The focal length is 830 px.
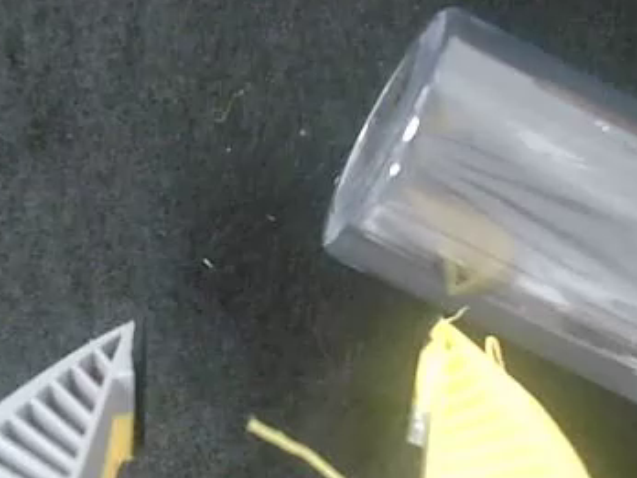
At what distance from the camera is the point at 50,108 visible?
152 mm

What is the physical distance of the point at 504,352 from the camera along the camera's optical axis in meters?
0.15

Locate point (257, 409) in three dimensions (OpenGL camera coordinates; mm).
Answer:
(-11, -32, -156)

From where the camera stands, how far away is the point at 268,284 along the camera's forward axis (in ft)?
0.51

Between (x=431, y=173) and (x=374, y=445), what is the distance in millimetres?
56

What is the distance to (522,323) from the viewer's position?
0.467 ft

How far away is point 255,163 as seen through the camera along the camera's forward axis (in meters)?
0.15

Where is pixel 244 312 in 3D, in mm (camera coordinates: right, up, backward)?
(-14, -14, -155)

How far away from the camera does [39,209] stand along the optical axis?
0.15m

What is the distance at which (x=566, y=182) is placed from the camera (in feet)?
0.43

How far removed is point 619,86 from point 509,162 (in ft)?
0.14

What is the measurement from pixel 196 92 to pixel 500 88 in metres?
0.06

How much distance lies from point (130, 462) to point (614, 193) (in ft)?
0.31

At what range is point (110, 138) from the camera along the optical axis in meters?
0.15

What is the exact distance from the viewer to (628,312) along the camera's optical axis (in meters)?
0.14

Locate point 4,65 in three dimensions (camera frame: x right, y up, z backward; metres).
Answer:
(-0.059, 0.033, -0.151)
